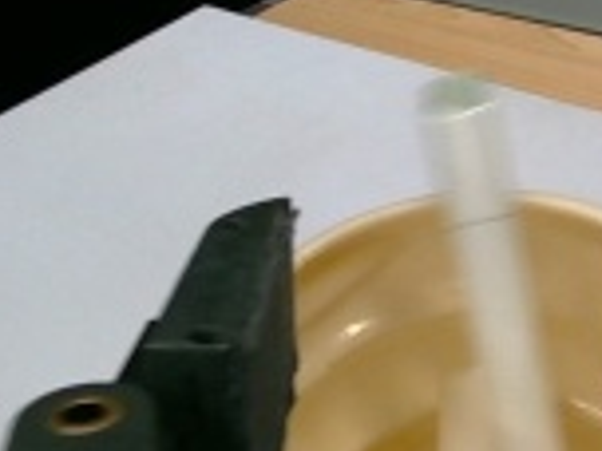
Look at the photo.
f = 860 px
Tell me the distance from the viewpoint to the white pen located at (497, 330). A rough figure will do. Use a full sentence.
The estimated depth of the white pen located at (497, 330) from the camera is 17 cm.
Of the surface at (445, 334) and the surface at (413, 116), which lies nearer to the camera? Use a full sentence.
The nearer to the camera, of the surface at (445, 334) and the surface at (413, 116), is the surface at (445, 334).
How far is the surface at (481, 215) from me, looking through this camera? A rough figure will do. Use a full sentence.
Looking through the camera, the surface at (481, 215) is about 16 cm away.
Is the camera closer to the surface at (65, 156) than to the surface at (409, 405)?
no
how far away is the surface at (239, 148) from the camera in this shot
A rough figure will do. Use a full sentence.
The z-distance from the camera to the surface at (239, 148) is 40 cm.
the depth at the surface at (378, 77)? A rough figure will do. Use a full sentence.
The surface at (378, 77) sits 43 cm from the camera.
